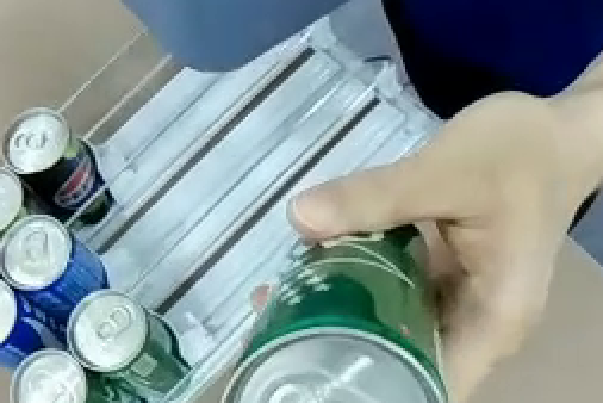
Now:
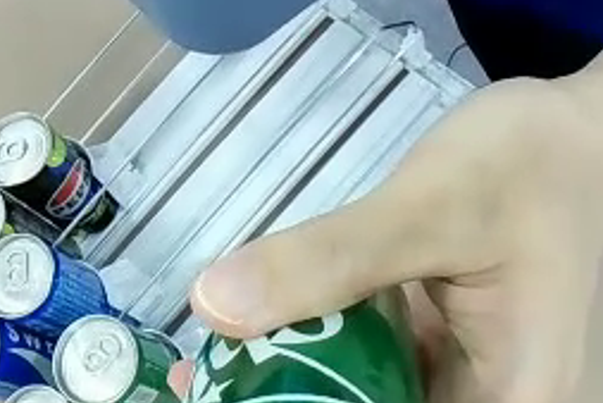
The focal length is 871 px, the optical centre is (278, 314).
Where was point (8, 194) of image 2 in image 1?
[23, 181]
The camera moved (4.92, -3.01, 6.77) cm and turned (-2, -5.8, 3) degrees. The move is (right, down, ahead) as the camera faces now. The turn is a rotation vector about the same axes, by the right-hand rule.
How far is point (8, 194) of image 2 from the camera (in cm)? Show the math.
Match in image 1: (23, 181)
Lens distortion: too large to triangulate
Estimated depth ≈ 54.1 cm
